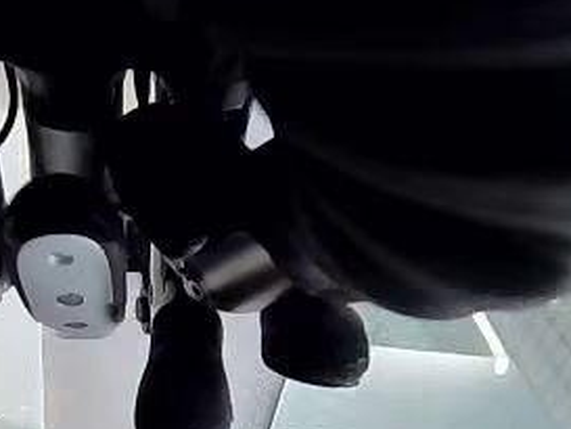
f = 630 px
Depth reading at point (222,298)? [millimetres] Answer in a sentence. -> I'd estimate 88 mm.
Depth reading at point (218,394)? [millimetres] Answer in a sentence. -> I'd estimate 107 mm.
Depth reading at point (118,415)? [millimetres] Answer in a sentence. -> I'd estimate 783 mm.
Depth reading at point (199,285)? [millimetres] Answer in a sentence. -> I'd estimate 88 mm.
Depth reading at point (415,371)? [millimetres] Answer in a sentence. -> I'd estimate 853 mm.
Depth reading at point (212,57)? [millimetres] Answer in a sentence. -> I'd estimate 84 mm.
